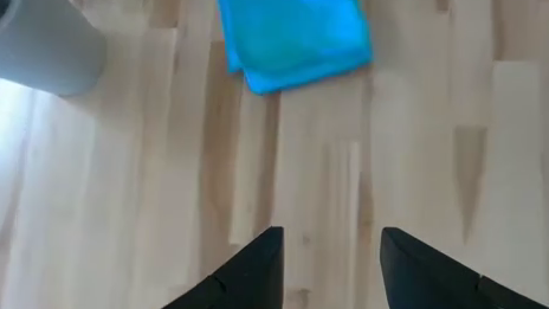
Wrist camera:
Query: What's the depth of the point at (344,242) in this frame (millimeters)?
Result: 378 mm.
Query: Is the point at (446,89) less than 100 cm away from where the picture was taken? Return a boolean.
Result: True
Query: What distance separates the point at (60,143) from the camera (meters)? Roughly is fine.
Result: 0.48 m.
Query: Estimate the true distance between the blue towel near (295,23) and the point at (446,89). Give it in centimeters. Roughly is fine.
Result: 17 cm.
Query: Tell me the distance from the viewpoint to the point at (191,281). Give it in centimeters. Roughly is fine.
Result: 41 cm.
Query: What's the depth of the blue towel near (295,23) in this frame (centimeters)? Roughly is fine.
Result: 41 cm.
